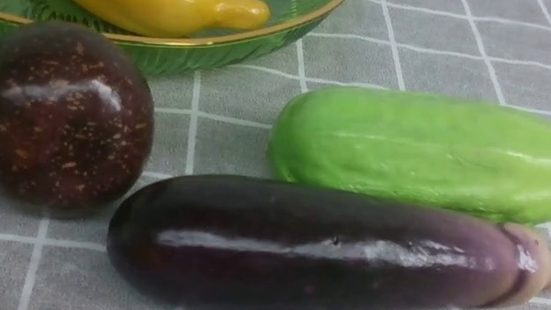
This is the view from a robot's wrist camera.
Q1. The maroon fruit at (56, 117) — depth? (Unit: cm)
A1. 23.8 centimeters.

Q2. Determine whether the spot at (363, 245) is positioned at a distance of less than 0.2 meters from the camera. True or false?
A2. False.

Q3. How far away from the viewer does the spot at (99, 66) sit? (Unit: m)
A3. 0.245 meters.

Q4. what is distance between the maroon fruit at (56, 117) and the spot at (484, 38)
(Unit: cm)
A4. 26.0 centimeters.

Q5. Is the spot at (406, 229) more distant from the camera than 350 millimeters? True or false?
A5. False.

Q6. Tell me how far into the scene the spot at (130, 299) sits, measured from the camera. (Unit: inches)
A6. 9.9 inches.

